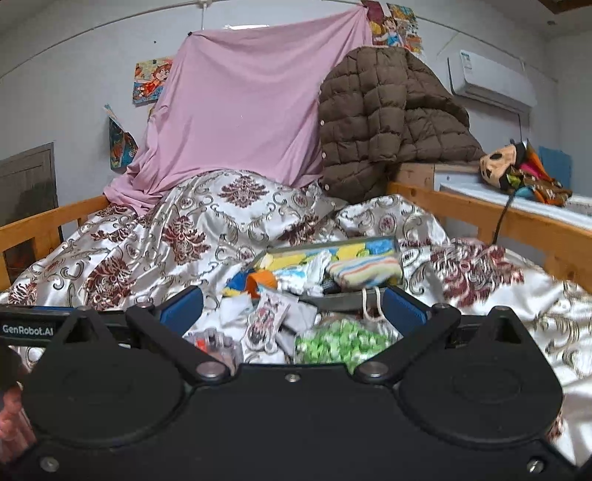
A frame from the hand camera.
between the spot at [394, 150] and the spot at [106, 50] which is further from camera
spot at [106, 50]

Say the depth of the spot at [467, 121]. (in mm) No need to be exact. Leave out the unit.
966

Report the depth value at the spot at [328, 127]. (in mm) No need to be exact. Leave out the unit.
1078

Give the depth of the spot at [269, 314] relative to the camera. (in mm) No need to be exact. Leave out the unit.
467

